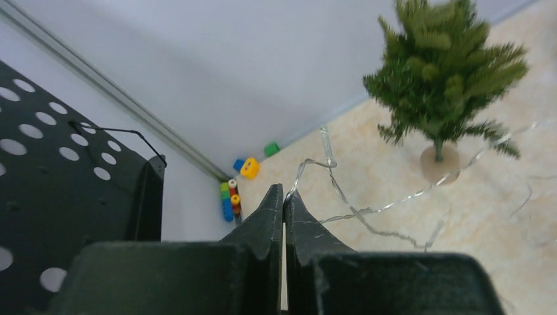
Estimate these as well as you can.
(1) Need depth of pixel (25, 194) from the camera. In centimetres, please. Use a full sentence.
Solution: The camera sees pixel (25, 194) at a depth of 25 centimetres.
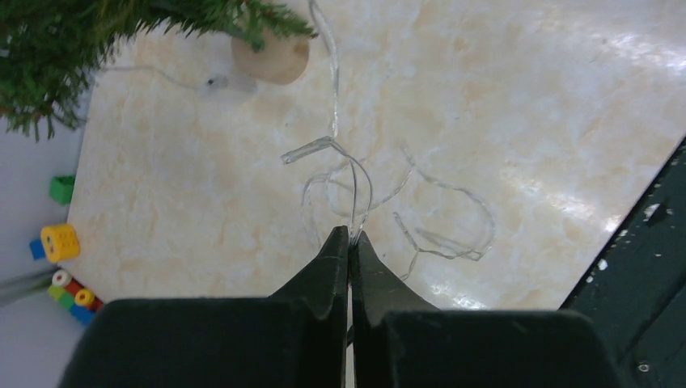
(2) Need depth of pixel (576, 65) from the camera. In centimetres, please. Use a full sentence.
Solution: The camera sees pixel (576, 65) at a depth of 32 centimetres.
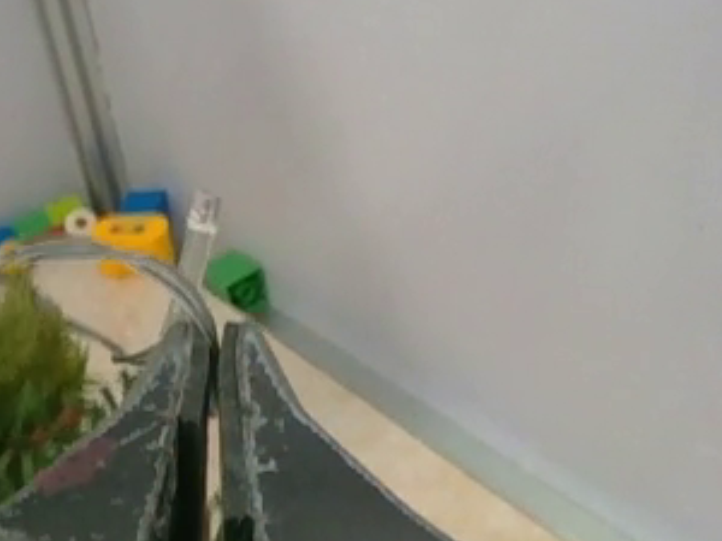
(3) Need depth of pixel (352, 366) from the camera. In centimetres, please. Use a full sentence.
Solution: The camera sees pixel (352, 366) at a depth of 69 centimetres.
